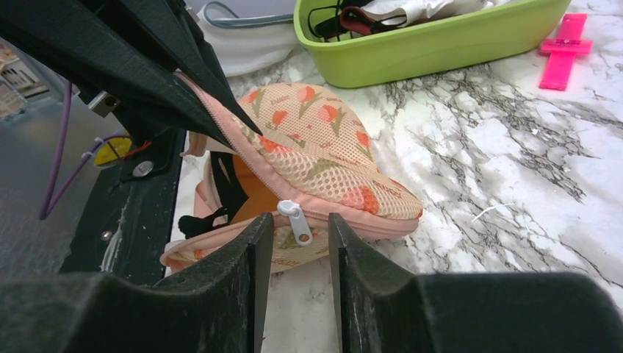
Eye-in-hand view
pixel <143, 48> distance to camera - 0.135 m
point-to-point distance pixel <372, 197>–pixel <374, 109> - 0.268 m
pixel <373, 89> depth (from camera) - 0.437 m
straight-line distance pixel <308, 17> to pixel <440, 171> - 0.364 m
spatial distance pixel <373, 89> to pixel <23, 191> - 0.532 m
sensor-to-pixel <23, 191> distance - 0.466 m
closer one (pixel <374, 109>, pixel <308, 17>) - Pixel <374, 109>
